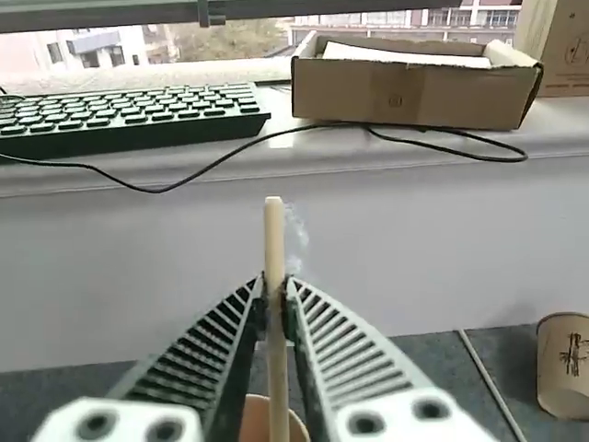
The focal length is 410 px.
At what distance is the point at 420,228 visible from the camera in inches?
15.95

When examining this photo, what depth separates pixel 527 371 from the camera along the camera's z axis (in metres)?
0.450

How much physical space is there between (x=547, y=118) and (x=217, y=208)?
11.42 inches

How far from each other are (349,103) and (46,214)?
27.2 centimetres

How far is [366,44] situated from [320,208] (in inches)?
6.46

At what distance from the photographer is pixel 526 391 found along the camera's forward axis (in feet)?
1.406

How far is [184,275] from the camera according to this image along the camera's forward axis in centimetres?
41.5

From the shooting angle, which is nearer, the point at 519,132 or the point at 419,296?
the point at 519,132

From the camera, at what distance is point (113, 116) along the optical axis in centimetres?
31.8

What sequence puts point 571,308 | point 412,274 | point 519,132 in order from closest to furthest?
point 519,132, point 412,274, point 571,308

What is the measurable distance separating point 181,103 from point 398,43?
21.2 centimetres

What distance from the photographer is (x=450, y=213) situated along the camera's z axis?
39.6cm

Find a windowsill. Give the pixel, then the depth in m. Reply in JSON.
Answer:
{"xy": [277, 155], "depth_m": 0.314}

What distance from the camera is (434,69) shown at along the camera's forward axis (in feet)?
0.965

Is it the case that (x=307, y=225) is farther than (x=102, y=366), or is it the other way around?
(x=102, y=366)

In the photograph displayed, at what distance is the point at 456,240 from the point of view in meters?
0.418

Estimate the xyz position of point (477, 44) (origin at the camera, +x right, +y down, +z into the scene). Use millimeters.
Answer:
(174, -168, 397)

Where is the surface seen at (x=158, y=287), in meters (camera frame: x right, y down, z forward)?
(-0.136, 0.067, 0.420)
